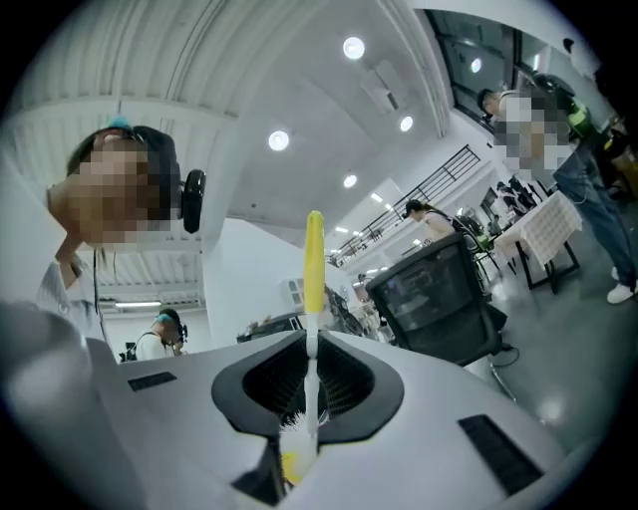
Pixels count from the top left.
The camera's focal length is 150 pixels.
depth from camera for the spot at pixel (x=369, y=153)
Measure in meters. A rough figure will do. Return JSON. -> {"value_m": 4.71}
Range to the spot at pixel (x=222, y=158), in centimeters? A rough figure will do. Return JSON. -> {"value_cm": 105}
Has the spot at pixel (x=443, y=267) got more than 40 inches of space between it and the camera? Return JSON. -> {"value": false}
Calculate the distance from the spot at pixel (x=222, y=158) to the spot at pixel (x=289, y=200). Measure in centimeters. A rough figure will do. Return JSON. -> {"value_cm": 463}
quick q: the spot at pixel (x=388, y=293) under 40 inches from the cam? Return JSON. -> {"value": true}
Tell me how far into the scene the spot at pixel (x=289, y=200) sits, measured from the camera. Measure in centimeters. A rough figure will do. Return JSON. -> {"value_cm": 550}
